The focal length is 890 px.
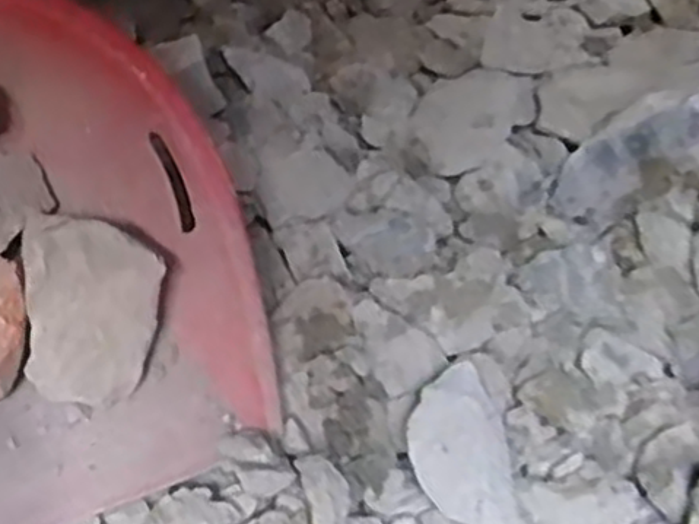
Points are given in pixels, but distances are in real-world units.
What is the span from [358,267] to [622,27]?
44.5 cm

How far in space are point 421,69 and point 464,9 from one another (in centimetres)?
8.3

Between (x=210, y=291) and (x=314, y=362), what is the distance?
91 mm

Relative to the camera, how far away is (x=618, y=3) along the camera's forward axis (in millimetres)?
1024

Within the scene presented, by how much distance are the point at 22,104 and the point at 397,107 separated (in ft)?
1.247

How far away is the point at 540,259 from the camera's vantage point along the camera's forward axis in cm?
83.4

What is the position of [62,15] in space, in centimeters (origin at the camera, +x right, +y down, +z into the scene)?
(-20.7, -18.1, 61.6)

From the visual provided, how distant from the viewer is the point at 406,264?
778 millimetres

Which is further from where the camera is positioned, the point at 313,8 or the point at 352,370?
the point at 313,8

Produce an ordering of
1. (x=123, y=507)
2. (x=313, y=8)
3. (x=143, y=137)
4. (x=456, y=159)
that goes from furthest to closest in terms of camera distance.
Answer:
(x=313, y=8) > (x=456, y=159) > (x=143, y=137) > (x=123, y=507)

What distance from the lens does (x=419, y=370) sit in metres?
0.709

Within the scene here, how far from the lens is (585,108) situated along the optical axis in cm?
95.3

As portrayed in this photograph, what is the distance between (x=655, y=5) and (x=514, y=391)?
49.8 cm

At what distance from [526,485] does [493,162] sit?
320 millimetres

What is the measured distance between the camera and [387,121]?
89.3 cm

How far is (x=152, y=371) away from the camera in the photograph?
0.662 metres

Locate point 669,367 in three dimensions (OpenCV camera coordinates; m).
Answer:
(0.240, 0.080, 0.825)

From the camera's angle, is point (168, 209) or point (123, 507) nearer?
point (123, 507)

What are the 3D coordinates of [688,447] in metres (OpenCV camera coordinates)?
(0.220, 0.124, 0.721)

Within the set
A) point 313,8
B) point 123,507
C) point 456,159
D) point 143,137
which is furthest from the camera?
point 313,8

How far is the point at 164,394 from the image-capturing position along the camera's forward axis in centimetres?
65.4

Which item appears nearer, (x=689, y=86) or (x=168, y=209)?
(x=168, y=209)

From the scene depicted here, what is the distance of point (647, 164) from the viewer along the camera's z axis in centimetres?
90.4
